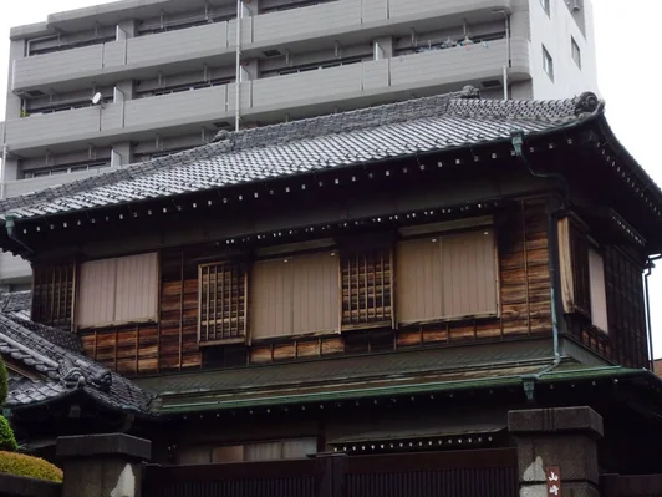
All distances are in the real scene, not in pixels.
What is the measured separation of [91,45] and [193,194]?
46.6 meters

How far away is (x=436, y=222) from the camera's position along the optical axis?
2159 cm

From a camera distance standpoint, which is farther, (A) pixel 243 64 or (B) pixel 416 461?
(A) pixel 243 64

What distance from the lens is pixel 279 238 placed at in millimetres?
22667

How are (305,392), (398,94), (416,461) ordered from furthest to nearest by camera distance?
(398,94), (305,392), (416,461)

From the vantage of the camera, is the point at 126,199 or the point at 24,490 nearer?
the point at 24,490

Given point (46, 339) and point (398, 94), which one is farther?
point (398, 94)

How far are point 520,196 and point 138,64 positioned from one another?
46.8 metres

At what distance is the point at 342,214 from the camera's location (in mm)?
22251

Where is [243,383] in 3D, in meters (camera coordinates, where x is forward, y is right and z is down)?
(22.23, -1.66, 2.54)

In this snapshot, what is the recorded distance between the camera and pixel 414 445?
20.0 metres

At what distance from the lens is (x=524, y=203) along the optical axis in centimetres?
2103

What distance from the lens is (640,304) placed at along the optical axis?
25160 mm

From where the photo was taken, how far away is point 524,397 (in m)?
19.3

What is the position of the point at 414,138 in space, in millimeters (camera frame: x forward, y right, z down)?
(22962, 1639, -2137)

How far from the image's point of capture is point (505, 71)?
5623 cm

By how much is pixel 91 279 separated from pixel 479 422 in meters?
9.07

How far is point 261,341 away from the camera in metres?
22.5

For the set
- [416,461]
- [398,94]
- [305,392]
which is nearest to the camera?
[416,461]

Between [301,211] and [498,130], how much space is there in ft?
13.3

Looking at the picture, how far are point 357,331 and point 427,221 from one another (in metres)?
2.41

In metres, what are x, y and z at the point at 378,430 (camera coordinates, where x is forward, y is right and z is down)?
(20.41, 0.83, 3.15)

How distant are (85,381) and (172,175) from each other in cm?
740
